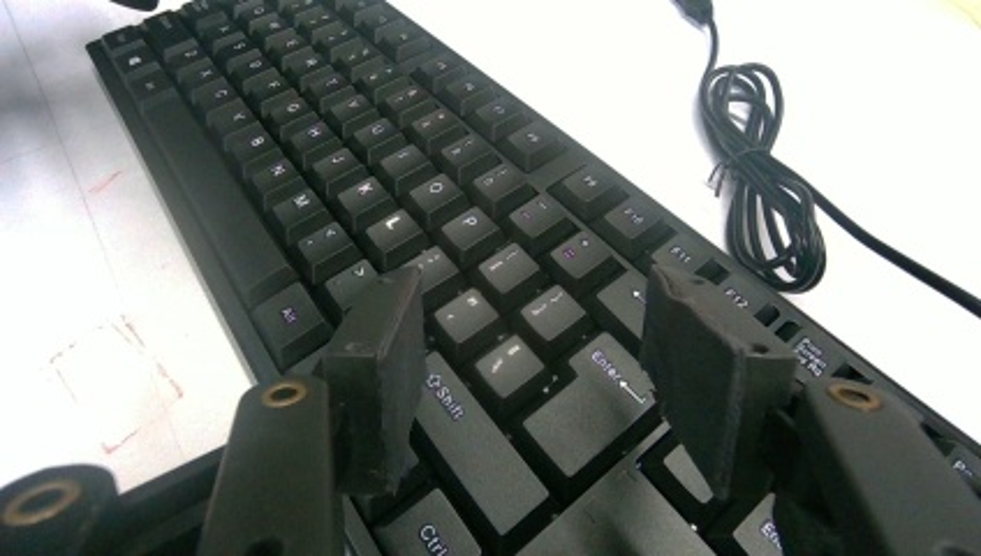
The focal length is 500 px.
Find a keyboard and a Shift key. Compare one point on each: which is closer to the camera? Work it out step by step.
Keyboard: pixel (348, 158), depth ≈ 17.4 cm
Shift key: pixel (496, 489), depth ≈ 11.2 cm
Comparison: 11.2 < 17.4
Closer to the camera: Shift key
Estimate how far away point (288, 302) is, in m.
0.143
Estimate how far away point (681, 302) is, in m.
0.081
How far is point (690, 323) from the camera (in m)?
0.079
